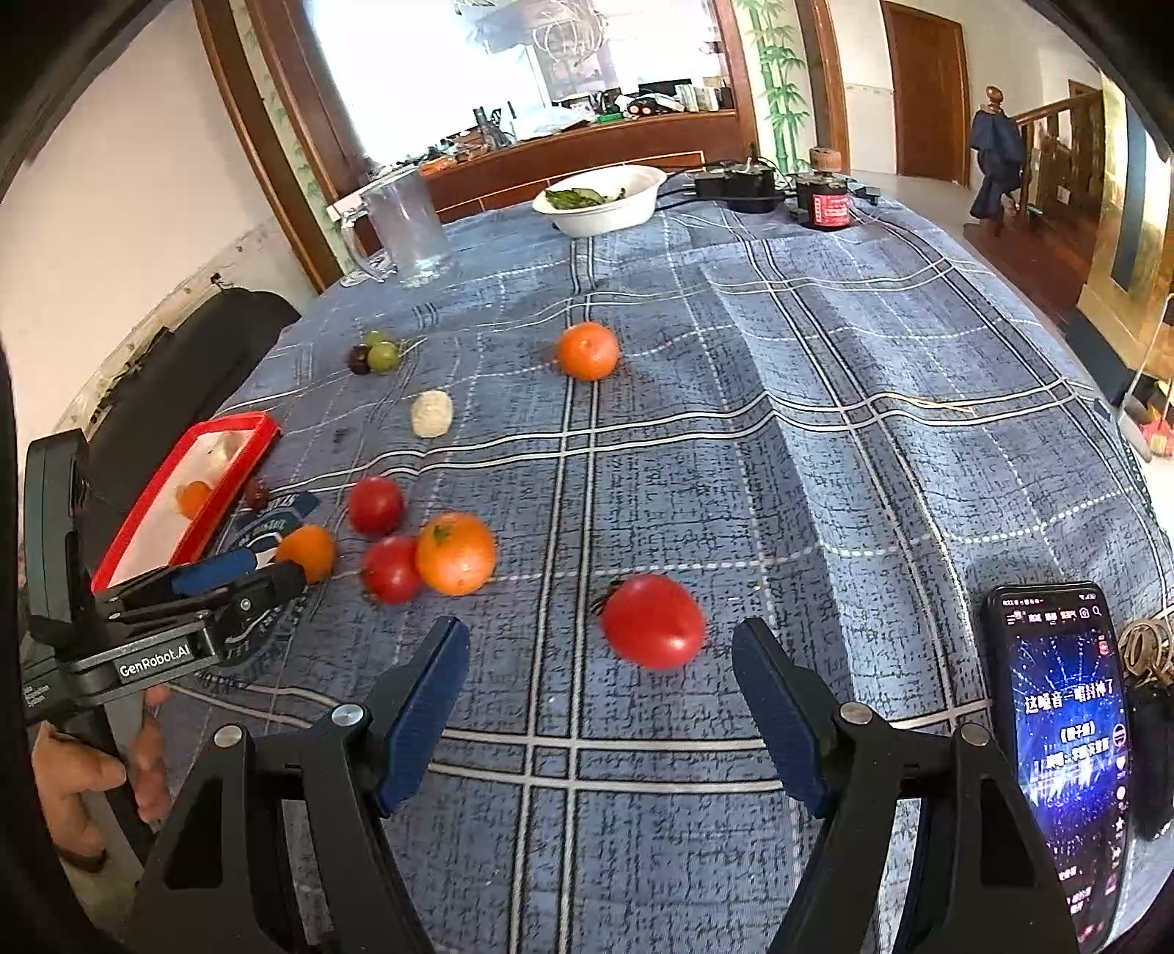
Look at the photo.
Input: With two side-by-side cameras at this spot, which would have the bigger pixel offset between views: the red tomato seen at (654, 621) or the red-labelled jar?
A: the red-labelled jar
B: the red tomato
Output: B
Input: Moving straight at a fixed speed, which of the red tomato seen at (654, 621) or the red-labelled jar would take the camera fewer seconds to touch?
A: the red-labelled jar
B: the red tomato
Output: B
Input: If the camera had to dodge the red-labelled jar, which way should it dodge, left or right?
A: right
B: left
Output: B
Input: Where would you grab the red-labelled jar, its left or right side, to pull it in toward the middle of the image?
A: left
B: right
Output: A
